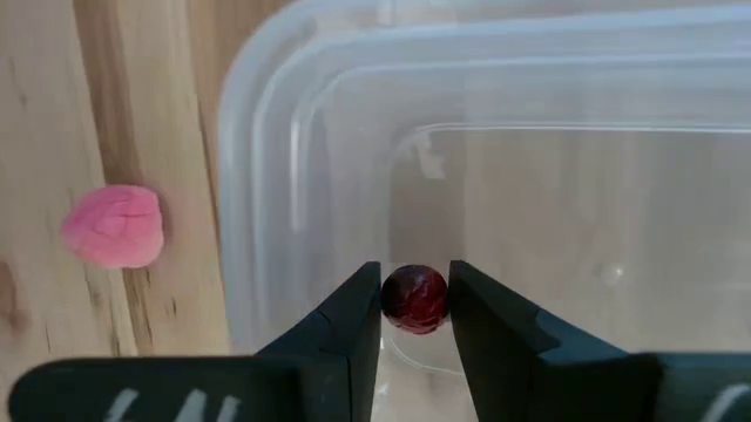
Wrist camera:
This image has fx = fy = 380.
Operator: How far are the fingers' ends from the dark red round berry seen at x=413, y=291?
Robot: roughly 12 mm
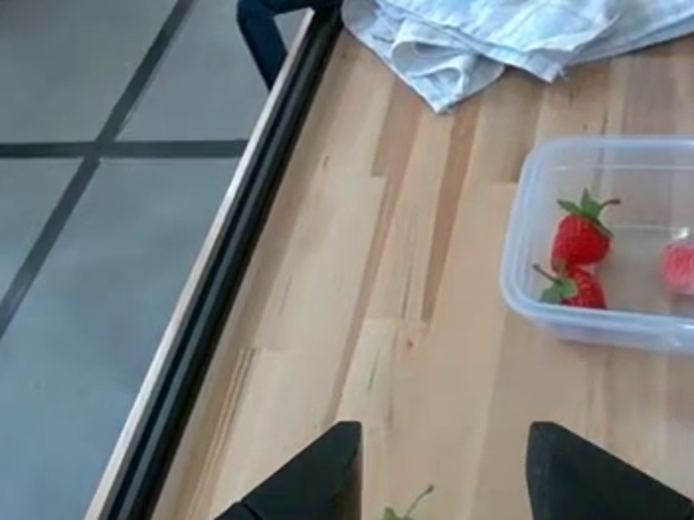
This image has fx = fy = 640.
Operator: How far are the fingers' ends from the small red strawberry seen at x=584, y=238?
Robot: roughly 285 mm
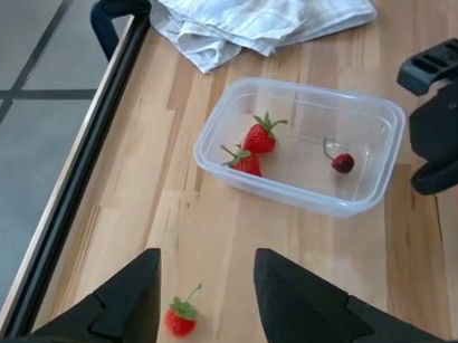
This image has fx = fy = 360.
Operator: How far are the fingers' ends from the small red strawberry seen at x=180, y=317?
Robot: roughly 220 mm
